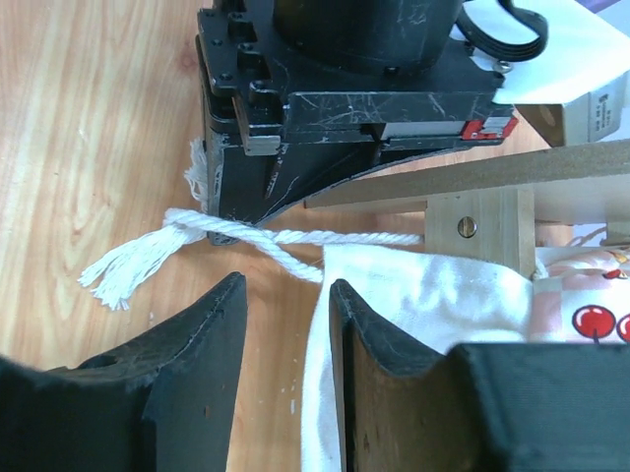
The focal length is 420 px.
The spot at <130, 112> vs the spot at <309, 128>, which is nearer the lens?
the spot at <309, 128>
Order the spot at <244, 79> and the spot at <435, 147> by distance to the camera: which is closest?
the spot at <244, 79>
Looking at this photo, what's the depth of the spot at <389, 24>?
11.0 centimetres
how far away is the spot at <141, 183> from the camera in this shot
19.0 centimetres
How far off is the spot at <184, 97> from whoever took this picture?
20.6 centimetres
